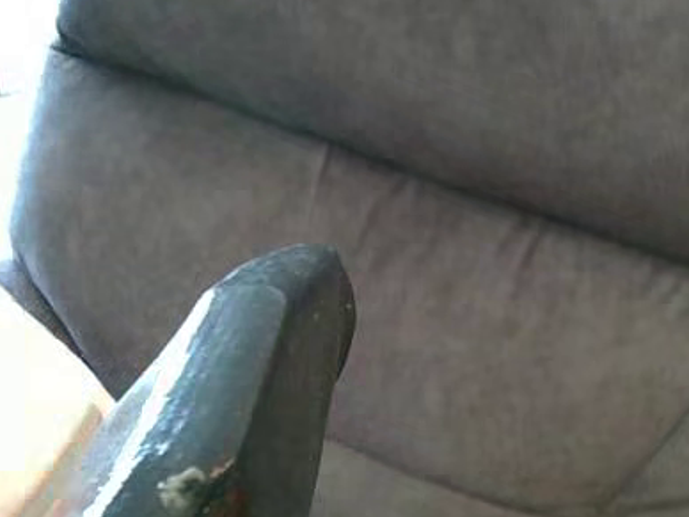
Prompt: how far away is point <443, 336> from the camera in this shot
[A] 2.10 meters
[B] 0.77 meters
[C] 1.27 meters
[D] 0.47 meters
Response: D

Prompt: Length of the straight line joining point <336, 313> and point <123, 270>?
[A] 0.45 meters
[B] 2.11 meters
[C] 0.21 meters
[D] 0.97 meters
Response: A

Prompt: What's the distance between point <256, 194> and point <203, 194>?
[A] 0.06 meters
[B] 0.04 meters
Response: B

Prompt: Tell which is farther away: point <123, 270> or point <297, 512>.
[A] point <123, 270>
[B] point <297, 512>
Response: A

